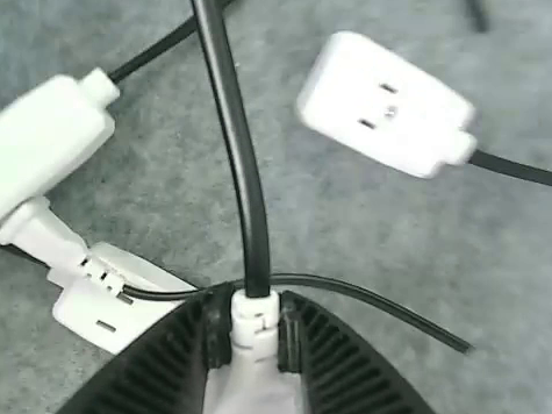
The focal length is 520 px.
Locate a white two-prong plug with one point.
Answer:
(245, 400)

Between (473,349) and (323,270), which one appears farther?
(473,349)

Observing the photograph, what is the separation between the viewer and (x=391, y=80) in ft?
0.519

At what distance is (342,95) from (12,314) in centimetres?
14.0

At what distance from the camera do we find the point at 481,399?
23.4 centimetres

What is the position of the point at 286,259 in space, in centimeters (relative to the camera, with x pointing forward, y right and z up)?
(19.7, 0.4, -2.0)

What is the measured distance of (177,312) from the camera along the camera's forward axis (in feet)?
0.381

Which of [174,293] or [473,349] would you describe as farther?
[473,349]

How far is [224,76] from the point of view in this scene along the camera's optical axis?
4.31 inches

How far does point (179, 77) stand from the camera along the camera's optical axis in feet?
0.557

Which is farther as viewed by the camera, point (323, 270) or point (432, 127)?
point (323, 270)

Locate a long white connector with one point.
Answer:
(16,168)

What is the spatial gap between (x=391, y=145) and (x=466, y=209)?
0.054 m

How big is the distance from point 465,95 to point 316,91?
0.197ft

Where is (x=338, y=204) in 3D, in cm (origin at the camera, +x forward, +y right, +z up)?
(19.2, 2.3, 0.1)

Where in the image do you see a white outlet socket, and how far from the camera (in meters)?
[385,104], 0.161 meters

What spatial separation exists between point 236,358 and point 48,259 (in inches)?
2.83

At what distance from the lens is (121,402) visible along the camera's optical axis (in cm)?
8.8

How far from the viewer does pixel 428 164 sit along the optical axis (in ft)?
0.559

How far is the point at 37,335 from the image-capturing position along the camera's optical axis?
0.641ft

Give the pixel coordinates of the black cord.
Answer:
(229,128)
